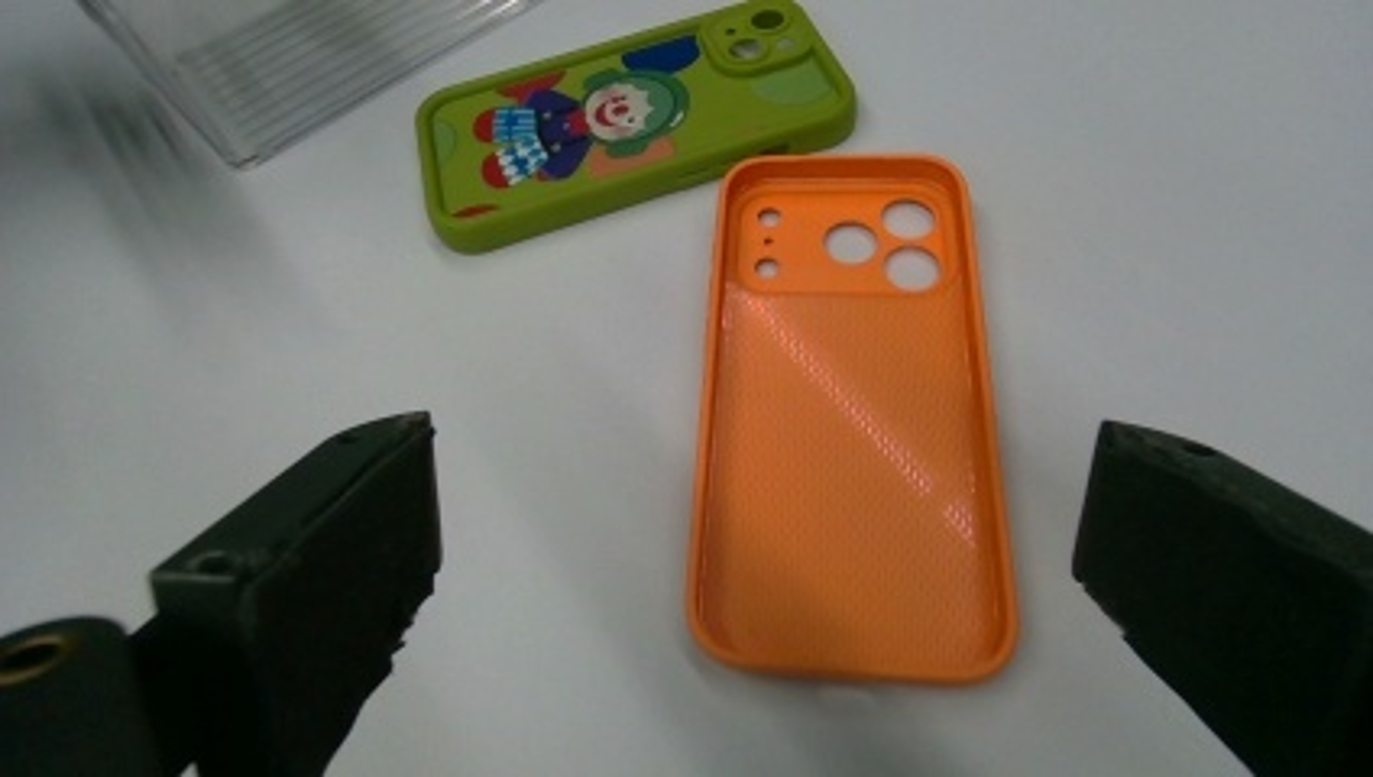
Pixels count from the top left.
<question>I'd like to know the width of the orange case at (853, 422). Use mm.</question>
<answer>77 mm</answer>
<question>How far back from the lens is the orange case at (853, 422) in mm?</question>
<answer>192 mm</answer>
